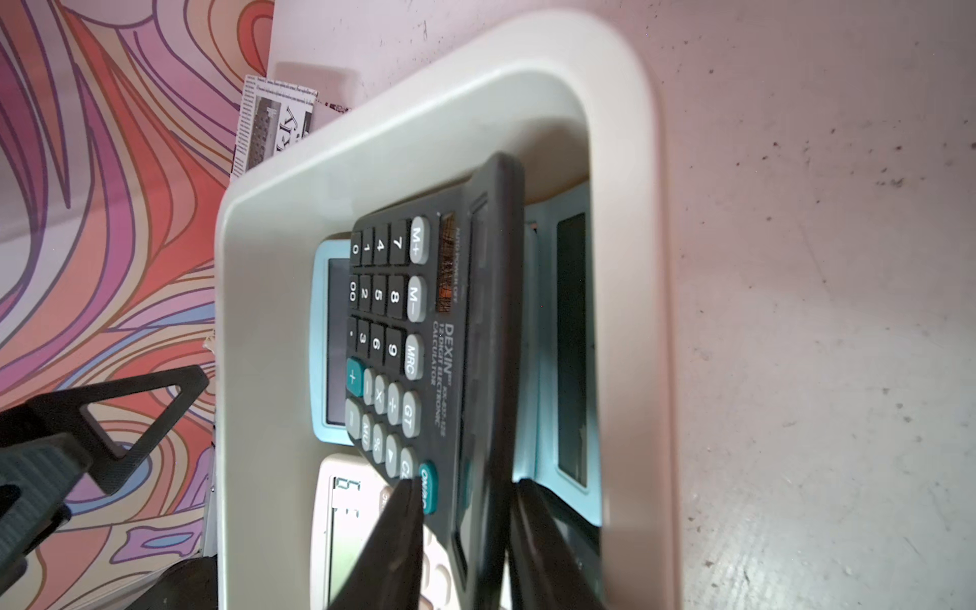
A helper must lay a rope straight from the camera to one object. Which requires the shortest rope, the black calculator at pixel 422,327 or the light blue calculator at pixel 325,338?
the black calculator
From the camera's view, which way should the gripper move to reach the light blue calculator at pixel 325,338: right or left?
left
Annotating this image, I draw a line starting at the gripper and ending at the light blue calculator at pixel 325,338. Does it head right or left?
left
